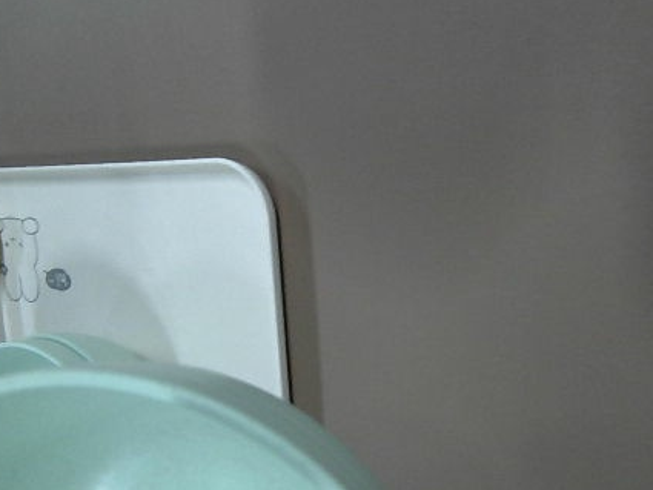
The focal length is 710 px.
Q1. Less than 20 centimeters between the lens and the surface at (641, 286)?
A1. nope

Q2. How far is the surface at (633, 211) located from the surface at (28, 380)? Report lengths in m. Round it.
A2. 0.23 meters

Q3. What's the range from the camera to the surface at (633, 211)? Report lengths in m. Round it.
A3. 0.29 meters

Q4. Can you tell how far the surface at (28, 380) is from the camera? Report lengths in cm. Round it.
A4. 18 centimeters

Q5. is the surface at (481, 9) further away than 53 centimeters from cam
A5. nope

